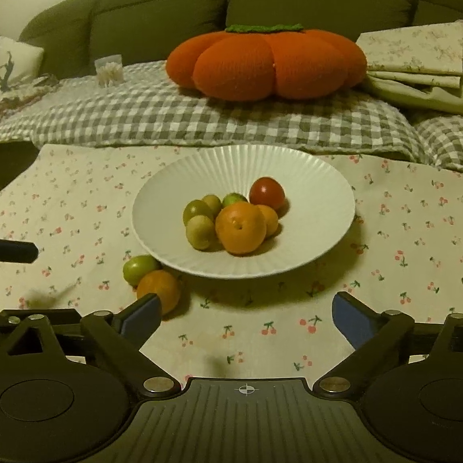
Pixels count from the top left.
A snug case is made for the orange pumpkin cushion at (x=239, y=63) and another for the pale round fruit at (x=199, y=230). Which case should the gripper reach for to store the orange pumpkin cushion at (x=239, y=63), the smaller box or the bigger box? the bigger box
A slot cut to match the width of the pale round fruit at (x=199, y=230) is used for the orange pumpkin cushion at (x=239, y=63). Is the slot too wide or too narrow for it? too narrow
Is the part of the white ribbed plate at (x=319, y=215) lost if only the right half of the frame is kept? no
